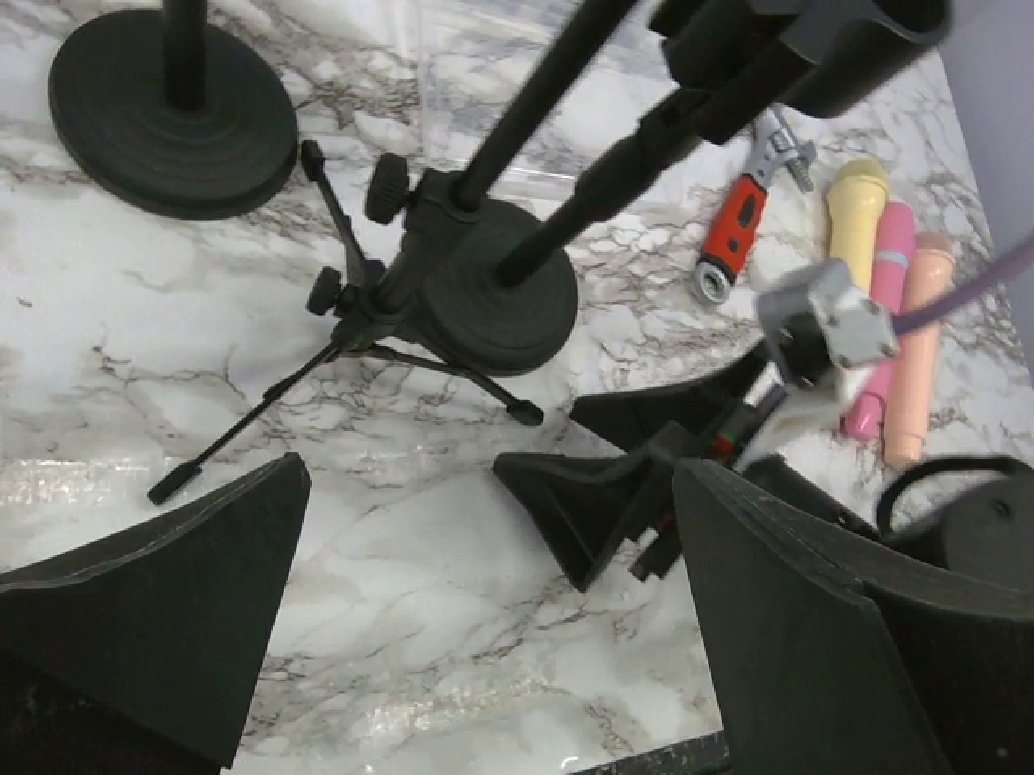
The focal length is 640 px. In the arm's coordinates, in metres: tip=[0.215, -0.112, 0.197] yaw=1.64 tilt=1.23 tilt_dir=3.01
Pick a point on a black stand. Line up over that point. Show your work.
Black stand: pixel (167, 108)
Going straight down, the gripper lands at: (325, 536)
Error right in the picture ≈ -0.097 m
Error up in the picture ≈ 0.195 m
Picture right, in the arm's axes = (cos(yaw), sin(yaw)) = (cos(1.64), sin(1.64)) = (-0.069, 0.998)
Picture up, in the arm's axes = (-sin(yaw), cos(yaw)) = (-0.998, -0.069)
Move = error right * picture right + error up * picture up = -0.097 * (-0.069, 0.998) + 0.195 * (-0.998, -0.069) = (-0.188, -0.110) m
Target = tip + move = (0.215, -0.112) + (-0.188, -0.110) = (0.027, -0.222) m
Length of the move = sqrt((-0.188)^2 + (-0.110)^2) = 0.218 m
Lined up before moving (within 0.02 m)? 0.218 >= 0.02, so no
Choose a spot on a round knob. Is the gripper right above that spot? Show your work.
Round knob: pixel (390, 184)
Going straight down, the gripper lands at: (325, 536)
Error right in the picture ≈ -0.021 m (measured in the arm's xy plane; from this camera angle, the point appears right of the landing spot)
Error up in the picture ≈ 0.094 m
Picture right, in the arm's axes = (cos(yaw), sin(yaw)) = (cos(1.64), sin(1.64)) = (-0.069, 0.998)
Picture up, in the arm's axes = (-sin(yaw), cos(yaw)) = (-0.998, -0.069)
Move = error right * picture right + error up * picture up = -0.021 * (-0.069, 0.998) + 0.094 * (-0.998, -0.069) = (-0.092, -0.027) m
Target = tip + move = (0.215, -0.112) + (-0.092, -0.027) = (0.123, -0.139) m
Length of the move = sqrt((-0.092)^2 + (-0.027)^2) = 0.096 m
Lined up (within 0.02 m)? 0.096 >= 0.02, so no
